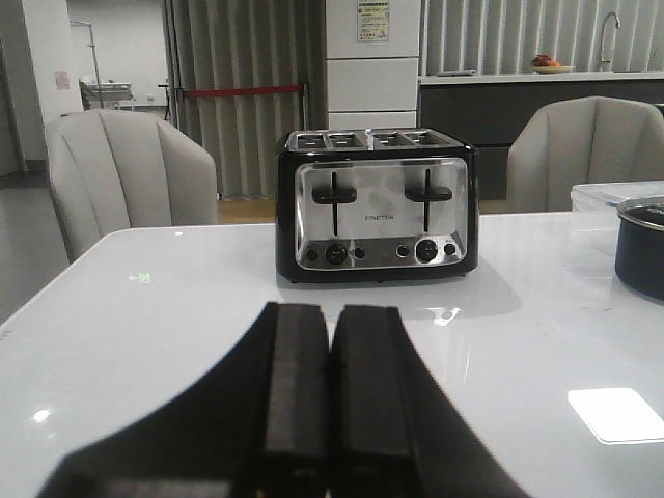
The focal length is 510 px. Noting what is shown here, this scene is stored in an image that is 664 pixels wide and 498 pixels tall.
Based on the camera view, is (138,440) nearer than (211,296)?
Yes

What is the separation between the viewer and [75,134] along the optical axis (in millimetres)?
1403

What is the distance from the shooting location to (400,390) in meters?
0.084

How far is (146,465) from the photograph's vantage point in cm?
6.1

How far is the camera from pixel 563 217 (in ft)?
3.004

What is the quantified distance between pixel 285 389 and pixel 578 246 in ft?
2.569

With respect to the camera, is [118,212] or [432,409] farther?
[118,212]

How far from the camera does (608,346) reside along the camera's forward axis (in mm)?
502

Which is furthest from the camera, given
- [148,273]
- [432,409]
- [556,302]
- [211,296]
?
[148,273]

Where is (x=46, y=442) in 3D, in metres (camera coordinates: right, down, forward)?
(-0.219, 0.165, 0.391)

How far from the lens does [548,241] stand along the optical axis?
80.0 cm

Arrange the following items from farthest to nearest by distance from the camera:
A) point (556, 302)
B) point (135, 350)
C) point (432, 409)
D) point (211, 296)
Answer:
point (211, 296)
point (556, 302)
point (135, 350)
point (432, 409)

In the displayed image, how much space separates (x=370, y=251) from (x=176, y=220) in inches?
43.08

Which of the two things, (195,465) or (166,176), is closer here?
(195,465)

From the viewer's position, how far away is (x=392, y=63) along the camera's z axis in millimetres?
3083

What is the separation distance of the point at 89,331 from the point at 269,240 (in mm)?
331

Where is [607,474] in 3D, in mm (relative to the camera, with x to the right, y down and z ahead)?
(186, 169, 347)

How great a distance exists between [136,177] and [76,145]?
0.600 ft

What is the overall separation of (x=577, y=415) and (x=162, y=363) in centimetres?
36.8

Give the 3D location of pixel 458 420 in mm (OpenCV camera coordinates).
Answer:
(19, 30, 79)

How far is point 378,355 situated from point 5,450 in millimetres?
410

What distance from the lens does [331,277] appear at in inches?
25.17

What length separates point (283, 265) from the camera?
647 mm
